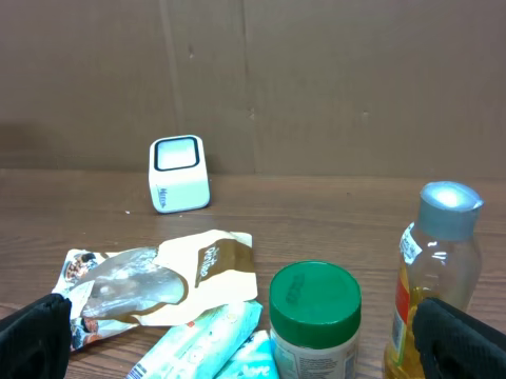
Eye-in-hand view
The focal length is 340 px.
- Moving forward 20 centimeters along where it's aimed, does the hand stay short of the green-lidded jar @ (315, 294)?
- No.
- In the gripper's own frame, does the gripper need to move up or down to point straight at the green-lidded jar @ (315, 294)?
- Down.
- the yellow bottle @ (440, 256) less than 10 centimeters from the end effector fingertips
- No.
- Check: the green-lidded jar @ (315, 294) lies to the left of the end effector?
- No.
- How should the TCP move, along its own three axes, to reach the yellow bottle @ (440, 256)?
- Right: 11.0 centimeters / down: 4.8 centimeters / forward: 9.4 centimeters.
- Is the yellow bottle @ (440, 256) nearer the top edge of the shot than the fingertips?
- Yes.
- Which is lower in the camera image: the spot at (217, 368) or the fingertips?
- The spot at (217, 368).
